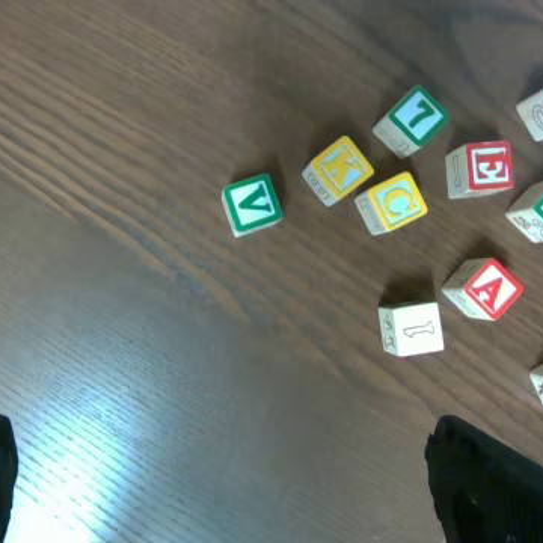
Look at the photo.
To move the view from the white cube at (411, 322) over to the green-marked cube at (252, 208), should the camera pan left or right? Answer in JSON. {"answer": "left"}
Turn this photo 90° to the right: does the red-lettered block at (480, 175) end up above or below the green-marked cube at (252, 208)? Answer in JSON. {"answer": "below"}
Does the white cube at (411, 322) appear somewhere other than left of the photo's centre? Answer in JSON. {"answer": "yes"}
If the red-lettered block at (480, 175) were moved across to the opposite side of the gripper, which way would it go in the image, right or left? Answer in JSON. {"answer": "left"}
